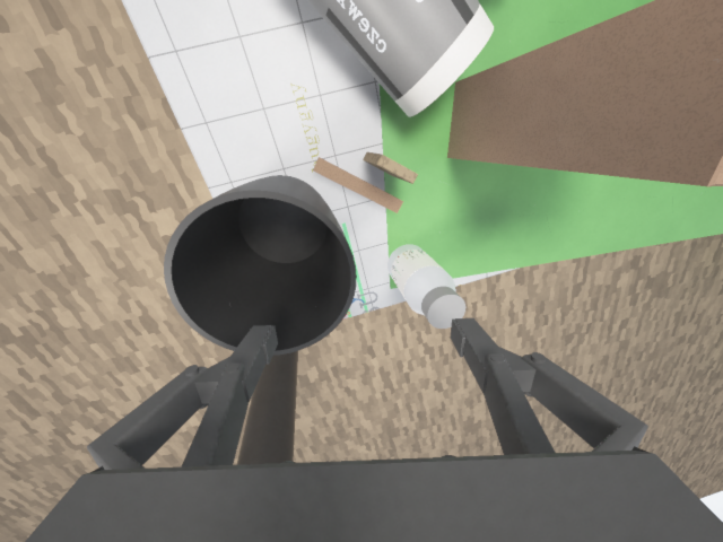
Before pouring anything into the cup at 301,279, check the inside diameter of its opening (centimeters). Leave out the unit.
8.7
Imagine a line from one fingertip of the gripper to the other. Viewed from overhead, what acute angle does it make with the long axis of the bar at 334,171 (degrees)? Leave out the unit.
29
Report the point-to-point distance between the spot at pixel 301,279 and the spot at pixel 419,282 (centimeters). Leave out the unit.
9.8
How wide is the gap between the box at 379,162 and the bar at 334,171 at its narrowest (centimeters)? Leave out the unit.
1.4
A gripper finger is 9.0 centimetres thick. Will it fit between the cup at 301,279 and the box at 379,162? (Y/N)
N
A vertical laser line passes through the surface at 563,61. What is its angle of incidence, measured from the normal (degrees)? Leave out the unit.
90
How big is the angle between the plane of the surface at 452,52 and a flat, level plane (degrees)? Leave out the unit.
9
